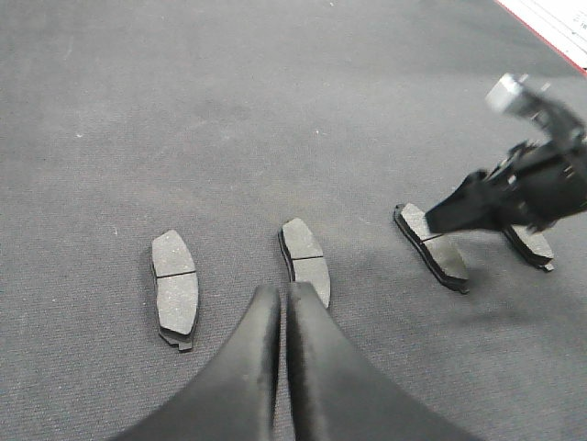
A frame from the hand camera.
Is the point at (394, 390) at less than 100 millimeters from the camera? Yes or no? yes
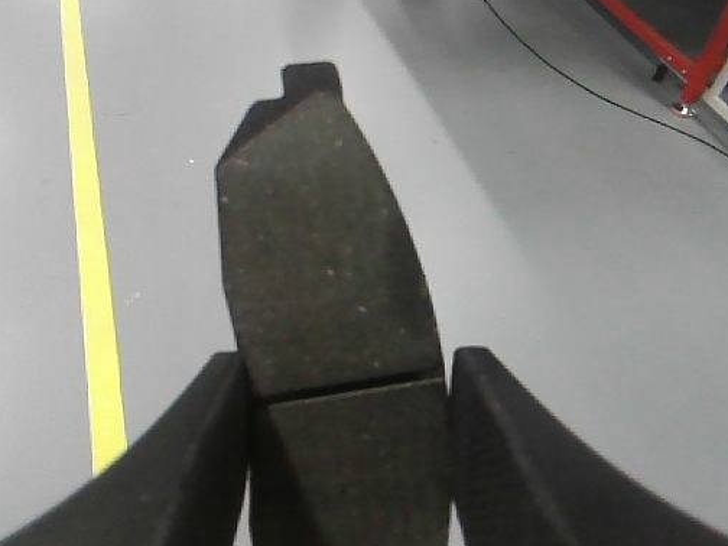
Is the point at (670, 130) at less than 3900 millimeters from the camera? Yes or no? yes
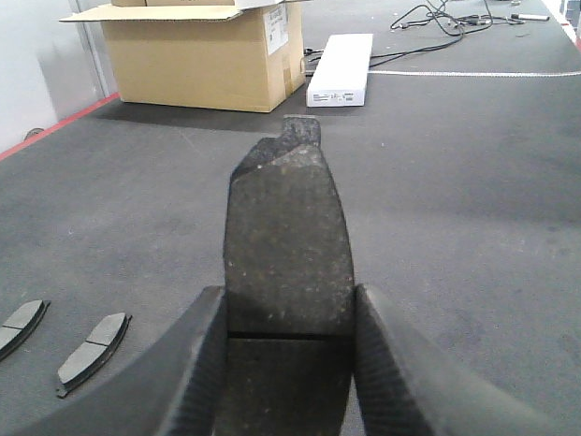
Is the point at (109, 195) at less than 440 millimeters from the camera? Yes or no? no
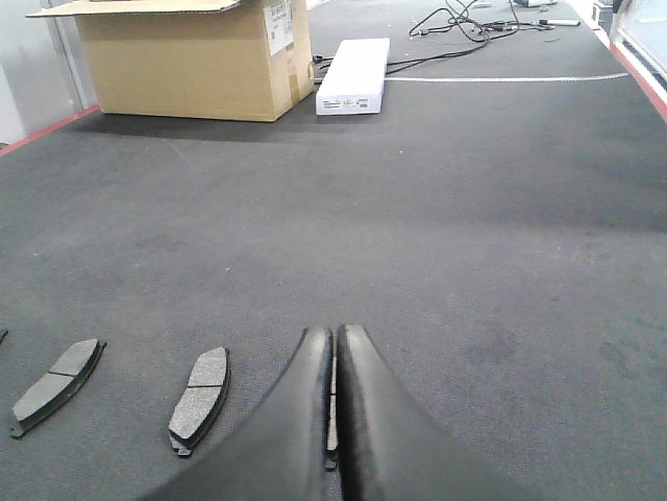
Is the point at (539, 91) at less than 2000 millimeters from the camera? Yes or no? yes
